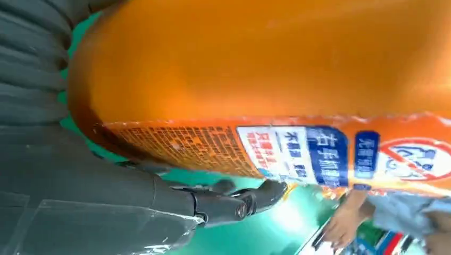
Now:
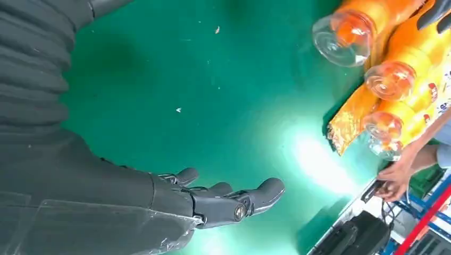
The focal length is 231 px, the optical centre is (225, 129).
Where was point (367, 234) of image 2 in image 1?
out of view
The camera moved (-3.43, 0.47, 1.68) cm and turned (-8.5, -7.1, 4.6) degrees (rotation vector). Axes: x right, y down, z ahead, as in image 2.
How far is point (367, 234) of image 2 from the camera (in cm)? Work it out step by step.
Match in image 1: out of view, so can't triangulate
Depth ≈ 79.8 cm
